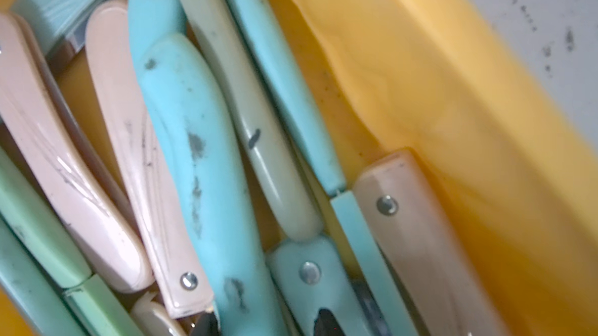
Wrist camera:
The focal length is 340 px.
**Question:** by how far is the blue fruit knife at column 196, row 167 above or below the gripper axis in the wrist cam image
(A) 0.044 m down
(B) 0.044 m up
**Answer:** B

**Question:** Does the end effector have to travel left to line up with the blue fruit knife at column 196, row 167?
(A) Yes
(B) No
**Answer:** A

**Question:** How far ahead of your fingertips is the blue fruit knife at column 196, row 167, counting only the way the gripper faces?
**Answer:** 0.011 m

